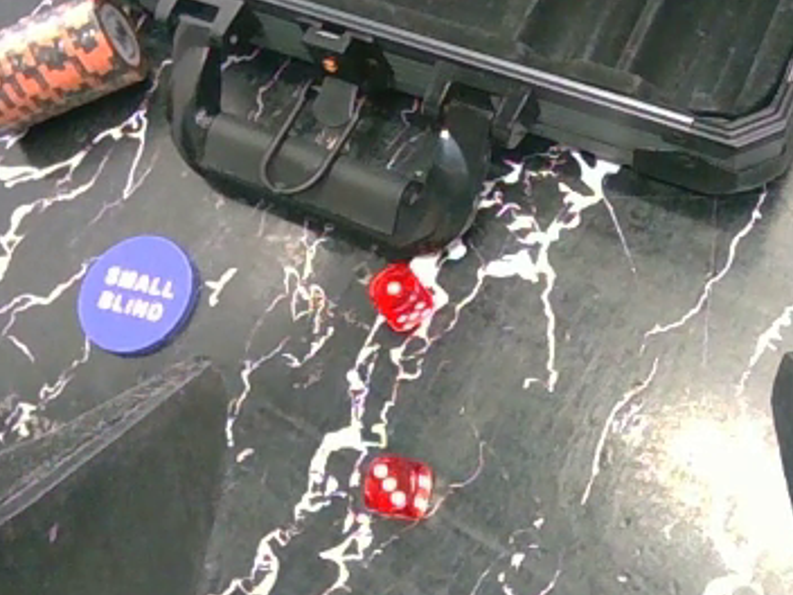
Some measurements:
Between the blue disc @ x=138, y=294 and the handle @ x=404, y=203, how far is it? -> Around 4.5 inches.
